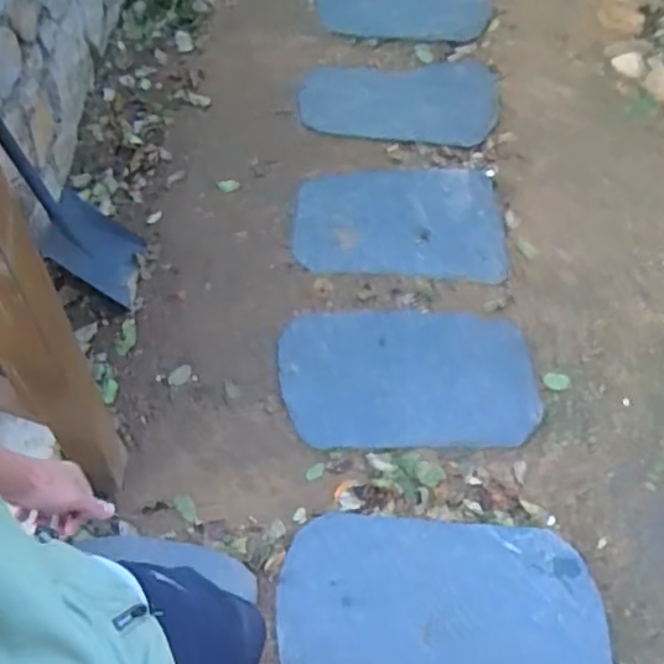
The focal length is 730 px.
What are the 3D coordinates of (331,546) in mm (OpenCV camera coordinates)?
(-5, 460, 1556)

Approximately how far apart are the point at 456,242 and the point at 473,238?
0.175ft

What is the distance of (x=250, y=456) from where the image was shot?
173.5 cm

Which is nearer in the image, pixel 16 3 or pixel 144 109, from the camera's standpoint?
pixel 16 3

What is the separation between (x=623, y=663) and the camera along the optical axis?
1.516m

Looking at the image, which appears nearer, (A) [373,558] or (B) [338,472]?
(A) [373,558]

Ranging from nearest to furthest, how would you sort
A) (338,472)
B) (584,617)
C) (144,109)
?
(584,617) → (338,472) → (144,109)

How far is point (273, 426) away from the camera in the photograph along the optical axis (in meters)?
1.781

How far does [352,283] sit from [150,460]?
28.96 inches

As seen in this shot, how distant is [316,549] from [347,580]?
0.294 ft

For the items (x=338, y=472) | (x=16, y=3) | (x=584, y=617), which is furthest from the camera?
(x=16, y=3)

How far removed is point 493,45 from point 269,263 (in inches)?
48.88

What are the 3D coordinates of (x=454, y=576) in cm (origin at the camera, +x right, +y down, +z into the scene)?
(25.2, 51.6, 155.6)

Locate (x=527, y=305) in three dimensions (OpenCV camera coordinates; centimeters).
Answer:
(52.2, -7.1, 204.4)

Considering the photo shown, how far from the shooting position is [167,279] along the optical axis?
2.081 m

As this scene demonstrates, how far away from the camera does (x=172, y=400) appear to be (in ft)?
6.018

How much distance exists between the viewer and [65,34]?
2291mm

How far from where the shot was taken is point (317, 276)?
206.2 centimetres

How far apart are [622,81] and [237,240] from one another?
1.420 m

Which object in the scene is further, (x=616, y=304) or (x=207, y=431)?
(x=616, y=304)

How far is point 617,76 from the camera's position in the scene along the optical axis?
255.8 centimetres

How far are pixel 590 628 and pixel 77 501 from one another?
3.898ft

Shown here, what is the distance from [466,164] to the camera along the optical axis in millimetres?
2336
